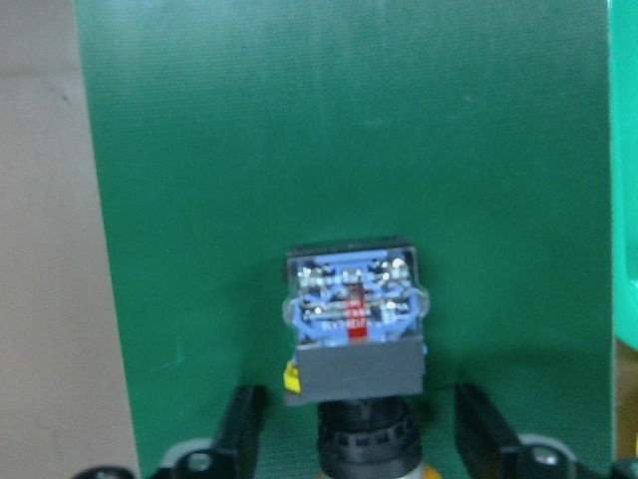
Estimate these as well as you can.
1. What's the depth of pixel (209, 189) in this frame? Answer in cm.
13.4 cm
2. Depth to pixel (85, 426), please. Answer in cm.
22.5 cm
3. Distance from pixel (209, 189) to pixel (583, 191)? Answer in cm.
10.7 cm
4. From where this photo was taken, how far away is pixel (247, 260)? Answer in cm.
13.7 cm
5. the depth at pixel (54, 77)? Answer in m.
0.204 m
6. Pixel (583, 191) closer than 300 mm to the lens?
yep
